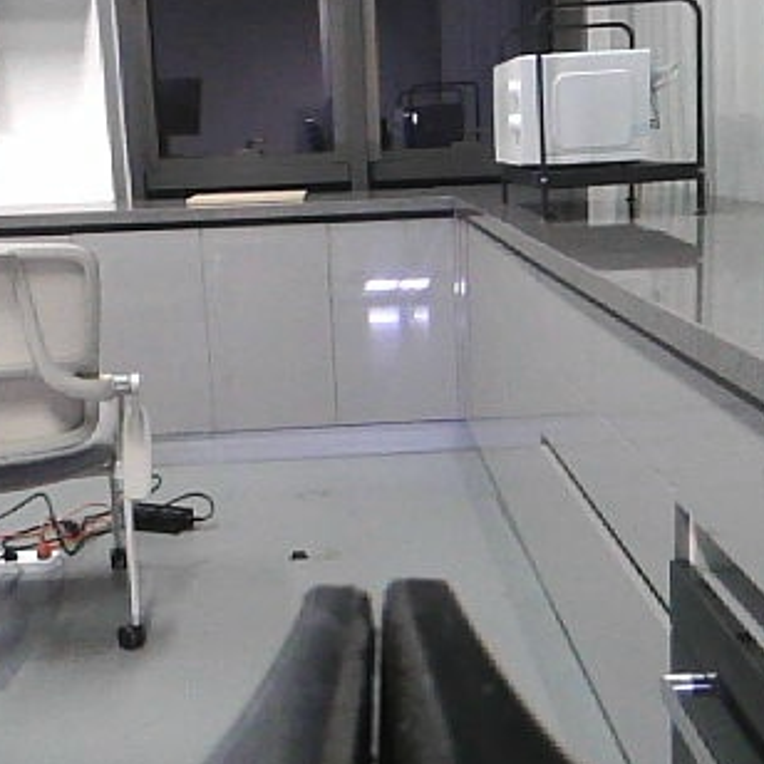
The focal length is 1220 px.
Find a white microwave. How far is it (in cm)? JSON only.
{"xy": [569, 110], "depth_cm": 265.4}
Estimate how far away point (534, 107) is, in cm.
264.5
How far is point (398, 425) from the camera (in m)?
3.889
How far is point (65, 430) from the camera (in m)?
2.504
